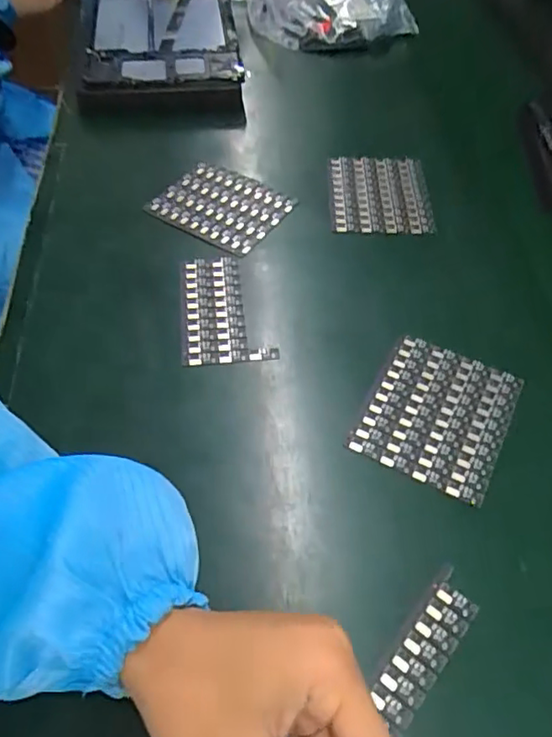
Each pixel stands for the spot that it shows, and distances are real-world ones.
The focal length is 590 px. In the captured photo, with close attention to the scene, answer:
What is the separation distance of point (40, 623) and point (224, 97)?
1.630 ft

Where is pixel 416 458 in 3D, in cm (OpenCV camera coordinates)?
(8.2, 5.3, 34.5)

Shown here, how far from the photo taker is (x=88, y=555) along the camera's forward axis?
23.6 cm

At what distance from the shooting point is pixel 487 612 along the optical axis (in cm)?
29.5

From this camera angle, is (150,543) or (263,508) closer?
(150,543)

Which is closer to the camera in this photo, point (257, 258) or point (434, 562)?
point (434, 562)

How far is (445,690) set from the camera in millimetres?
273

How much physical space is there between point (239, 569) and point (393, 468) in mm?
106

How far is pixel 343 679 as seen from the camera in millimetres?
214

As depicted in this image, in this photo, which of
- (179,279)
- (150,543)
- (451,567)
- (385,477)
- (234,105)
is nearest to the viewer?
(150,543)

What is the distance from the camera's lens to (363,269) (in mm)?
434

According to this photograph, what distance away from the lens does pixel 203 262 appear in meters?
0.438

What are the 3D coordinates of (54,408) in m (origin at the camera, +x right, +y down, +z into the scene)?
(-0.135, 0.024, 0.359)

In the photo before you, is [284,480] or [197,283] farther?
[197,283]

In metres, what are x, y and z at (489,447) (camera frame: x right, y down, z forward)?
(0.127, 0.047, 0.350)

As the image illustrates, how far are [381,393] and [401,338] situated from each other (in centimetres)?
4.7

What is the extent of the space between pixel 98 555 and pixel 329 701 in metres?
0.105

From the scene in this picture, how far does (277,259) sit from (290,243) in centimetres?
2.1

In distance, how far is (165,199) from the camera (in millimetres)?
487

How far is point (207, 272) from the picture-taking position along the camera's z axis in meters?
0.434

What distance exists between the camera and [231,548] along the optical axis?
307mm

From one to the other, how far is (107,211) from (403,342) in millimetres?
257

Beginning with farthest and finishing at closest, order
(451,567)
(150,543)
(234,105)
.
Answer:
1. (234,105)
2. (451,567)
3. (150,543)
